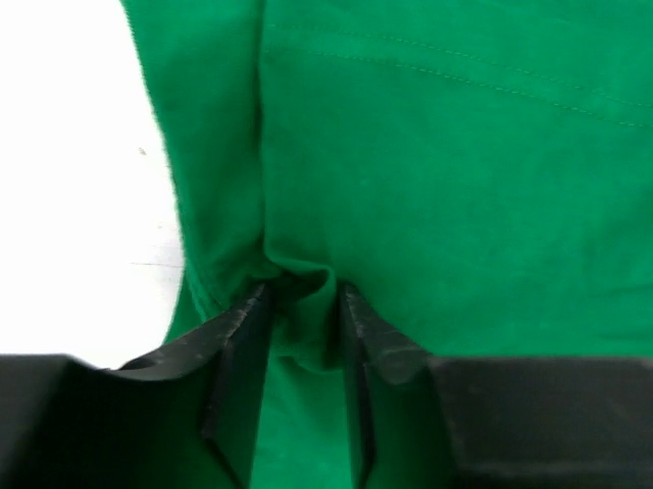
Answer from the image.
From where the picture was taken, the spot at (x=498, y=287) is about 14.5 cm away.
The picture puts the green cloth at (x=459, y=153) at a depth of 13.3 cm.
From the lens, the spot at (x=415, y=24) is about 12.3 cm away.
